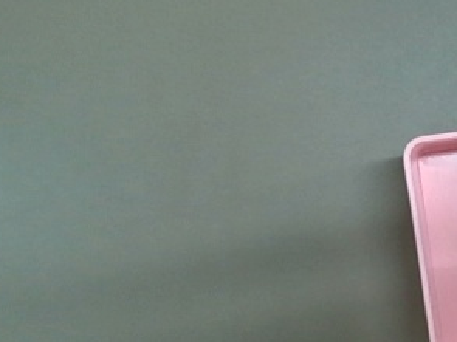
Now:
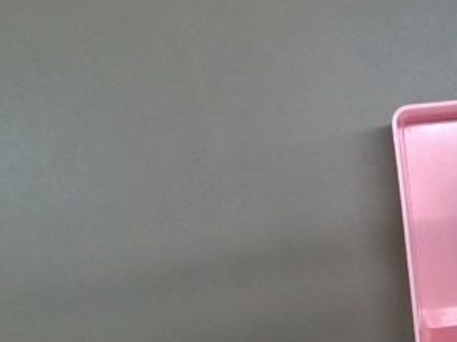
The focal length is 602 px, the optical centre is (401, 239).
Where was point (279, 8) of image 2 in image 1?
[267, 23]
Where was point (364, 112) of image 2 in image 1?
[371, 141]
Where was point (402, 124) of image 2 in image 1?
[415, 156]
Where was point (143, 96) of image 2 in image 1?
[112, 133]
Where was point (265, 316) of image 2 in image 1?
out of view
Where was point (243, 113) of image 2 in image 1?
[229, 148]
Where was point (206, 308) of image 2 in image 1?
out of view
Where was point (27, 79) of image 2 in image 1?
out of view
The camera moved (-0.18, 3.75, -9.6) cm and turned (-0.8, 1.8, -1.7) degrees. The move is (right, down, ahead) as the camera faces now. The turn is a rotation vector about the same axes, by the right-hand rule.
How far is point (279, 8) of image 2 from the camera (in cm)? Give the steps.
In image 1: (267, 23)
Lens distortion: small
Without the rotation = (267, 23) rotated by (0.8, -1.8, 1.7) degrees = (253, 8)
Disparity in x = 253 - 279 = -26 px
Pixels from centre = 253 - 401 = -148 px
Depth = (focal length × move right - pixels from centre × move ahead) / disparity = (602 × (-0.18) - (-148) × (-9.6)) / (-26) = (-108.36 - 1420.8) / (-26) = -1529.16 / (-26) = 58.8 cm
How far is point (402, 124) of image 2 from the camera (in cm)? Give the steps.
In image 1: (415, 156)
Lens distortion: small
Without the rotation = (415, 156) rotated by (0.8, -1.8, 1.7) degrees = (399, 148)
Disparity in y = 148 - 124 = 24 px
Pixels from centre = 148 - 239 = -91 px
Depth = (focal length × move down - pixels from centre × move ahead) / disparity = (602 × 3.75 - (-91) × (-9.6)) / 24 = (2257.5 - 873.6) / 24 = 1383.9 / 24 = 57.7 cm
